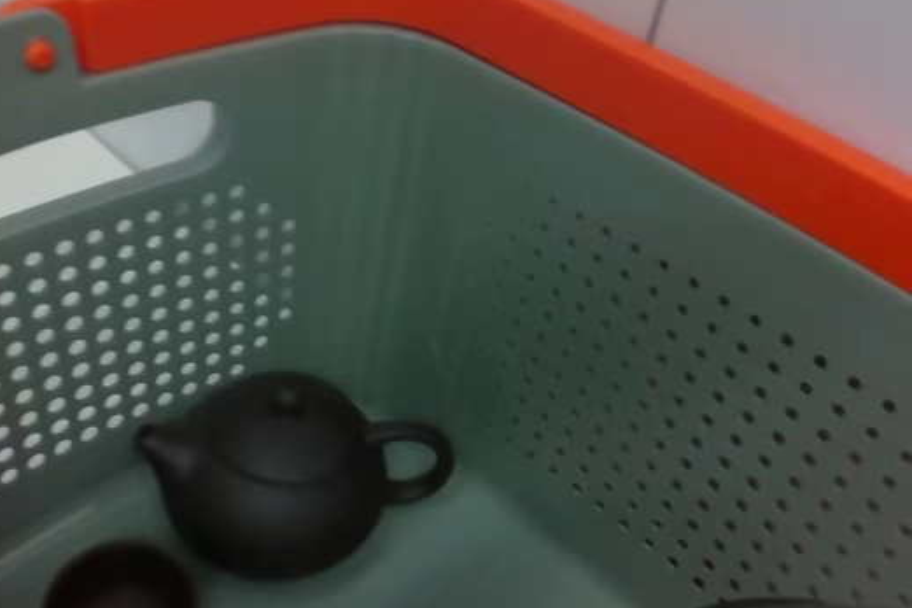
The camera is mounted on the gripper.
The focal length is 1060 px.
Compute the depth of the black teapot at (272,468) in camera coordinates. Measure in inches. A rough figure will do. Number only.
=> 14
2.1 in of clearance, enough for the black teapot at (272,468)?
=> nope
